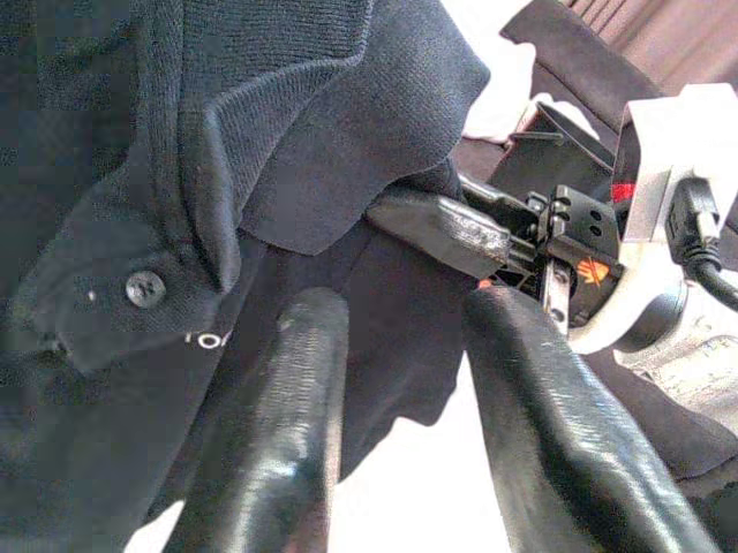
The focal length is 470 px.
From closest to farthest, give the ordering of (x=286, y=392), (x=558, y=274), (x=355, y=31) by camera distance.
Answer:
(x=286, y=392)
(x=355, y=31)
(x=558, y=274)

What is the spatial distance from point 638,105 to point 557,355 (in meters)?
0.137

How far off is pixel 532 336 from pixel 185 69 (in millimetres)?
94

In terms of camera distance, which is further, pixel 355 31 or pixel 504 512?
pixel 355 31

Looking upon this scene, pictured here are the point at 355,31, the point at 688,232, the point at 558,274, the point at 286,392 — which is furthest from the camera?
the point at 558,274

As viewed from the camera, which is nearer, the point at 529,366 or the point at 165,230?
the point at 529,366

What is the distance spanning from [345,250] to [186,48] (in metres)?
0.100

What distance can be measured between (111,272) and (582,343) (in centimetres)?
17.9

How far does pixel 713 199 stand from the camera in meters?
0.146

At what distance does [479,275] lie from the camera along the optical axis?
0.191 m

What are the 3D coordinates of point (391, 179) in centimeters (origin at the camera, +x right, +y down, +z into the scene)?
(0.6, -3.3, 16.3)

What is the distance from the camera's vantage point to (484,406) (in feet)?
0.268

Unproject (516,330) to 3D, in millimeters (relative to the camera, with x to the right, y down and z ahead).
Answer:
(23, 9, 75)

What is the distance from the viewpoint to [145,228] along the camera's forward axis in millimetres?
121

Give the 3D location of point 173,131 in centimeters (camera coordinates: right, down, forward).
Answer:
(-4.7, -3.3, 10.8)

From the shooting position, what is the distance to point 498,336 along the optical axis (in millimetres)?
77

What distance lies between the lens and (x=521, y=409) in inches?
2.53

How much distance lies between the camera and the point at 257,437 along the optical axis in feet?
0.185

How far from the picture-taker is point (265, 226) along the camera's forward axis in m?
0.149

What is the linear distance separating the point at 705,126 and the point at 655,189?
23 millimetres

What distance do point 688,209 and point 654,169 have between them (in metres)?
0.019

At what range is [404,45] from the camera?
13.2 cm
